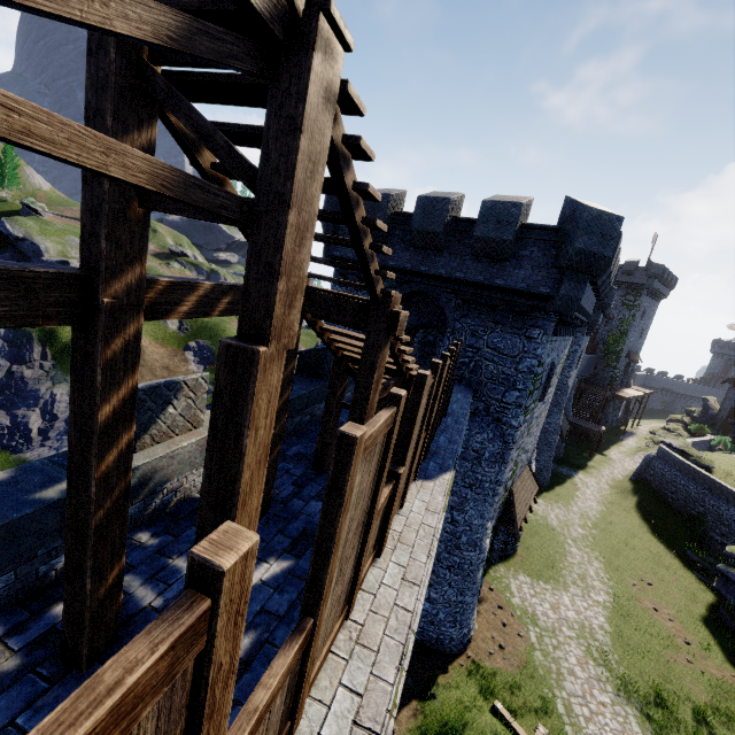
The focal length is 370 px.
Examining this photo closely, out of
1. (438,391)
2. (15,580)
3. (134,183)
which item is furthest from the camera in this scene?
(438,391)

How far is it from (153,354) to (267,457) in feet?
136

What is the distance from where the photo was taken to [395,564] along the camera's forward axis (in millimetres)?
4215

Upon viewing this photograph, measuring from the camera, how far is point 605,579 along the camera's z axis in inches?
840

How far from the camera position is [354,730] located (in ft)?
8.45

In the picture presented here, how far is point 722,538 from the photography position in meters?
25.2

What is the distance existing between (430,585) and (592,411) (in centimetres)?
3873

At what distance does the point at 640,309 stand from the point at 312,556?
198 feet

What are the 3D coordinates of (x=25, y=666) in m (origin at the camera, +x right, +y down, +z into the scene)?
(-3.16, 2.77, 3.40)

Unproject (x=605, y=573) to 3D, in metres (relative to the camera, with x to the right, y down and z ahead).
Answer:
(14.16, 12.25, 21.84)

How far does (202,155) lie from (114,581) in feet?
13.3

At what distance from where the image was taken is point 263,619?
14.2 feet

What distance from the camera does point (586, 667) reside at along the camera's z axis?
1547 centimetres

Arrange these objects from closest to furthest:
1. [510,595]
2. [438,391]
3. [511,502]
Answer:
[438,391] → [511,502] → [510,595]

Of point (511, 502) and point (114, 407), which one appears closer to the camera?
point (114, 407)

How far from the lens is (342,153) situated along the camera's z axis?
2684 millimetres

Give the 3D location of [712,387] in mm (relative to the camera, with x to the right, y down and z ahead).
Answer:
(73716, 4293, 78500)

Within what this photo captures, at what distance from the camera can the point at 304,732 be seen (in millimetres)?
2508

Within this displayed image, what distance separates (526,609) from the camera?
17.9m

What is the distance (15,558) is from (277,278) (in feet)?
14.0

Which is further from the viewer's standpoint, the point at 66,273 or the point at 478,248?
the point at 478,248

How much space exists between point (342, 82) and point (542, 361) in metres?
12.9

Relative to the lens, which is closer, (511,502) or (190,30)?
(190,30)
